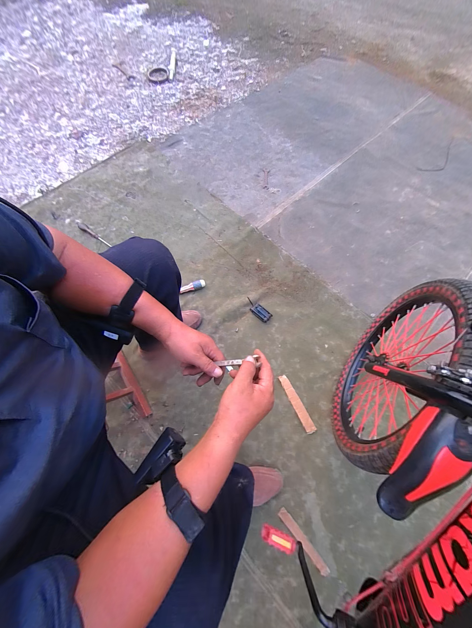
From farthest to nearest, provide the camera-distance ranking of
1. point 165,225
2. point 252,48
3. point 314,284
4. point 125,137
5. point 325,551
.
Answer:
point 252,48 → point 125,137 → point 165,225 → point 314,284 → point 325,551

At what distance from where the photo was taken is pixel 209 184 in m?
1.136

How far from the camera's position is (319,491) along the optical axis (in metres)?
0.666

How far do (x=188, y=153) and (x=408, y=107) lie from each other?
134.9 centimetres

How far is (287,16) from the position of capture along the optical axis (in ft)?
5.044

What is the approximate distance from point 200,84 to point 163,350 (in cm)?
188.4

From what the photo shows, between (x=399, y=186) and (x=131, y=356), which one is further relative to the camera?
(x=399, y=186)

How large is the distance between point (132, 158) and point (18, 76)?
126.7cm

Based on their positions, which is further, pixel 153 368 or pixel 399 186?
pixel 399 186

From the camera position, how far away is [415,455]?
0.335m

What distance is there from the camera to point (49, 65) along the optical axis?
5.183 ft

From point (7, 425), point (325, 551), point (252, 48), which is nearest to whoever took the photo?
point (7, 425)

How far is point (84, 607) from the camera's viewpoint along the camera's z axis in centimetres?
19.0

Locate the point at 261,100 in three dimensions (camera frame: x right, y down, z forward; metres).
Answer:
(0.161, -1.355, 1.349)

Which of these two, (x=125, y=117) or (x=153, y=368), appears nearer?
(x=153, y=368)

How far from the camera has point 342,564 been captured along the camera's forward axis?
0.618 meters

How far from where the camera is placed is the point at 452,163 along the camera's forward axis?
1.166m

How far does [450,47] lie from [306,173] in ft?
5.215

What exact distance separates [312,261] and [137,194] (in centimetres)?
94.3

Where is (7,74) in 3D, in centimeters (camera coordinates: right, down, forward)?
(-159.4, -167.9, 148.8)

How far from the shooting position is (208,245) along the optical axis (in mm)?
997

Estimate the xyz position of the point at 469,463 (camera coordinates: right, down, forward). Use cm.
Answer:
(32.9, 21.0, 29.9)

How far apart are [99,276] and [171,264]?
0.489ft
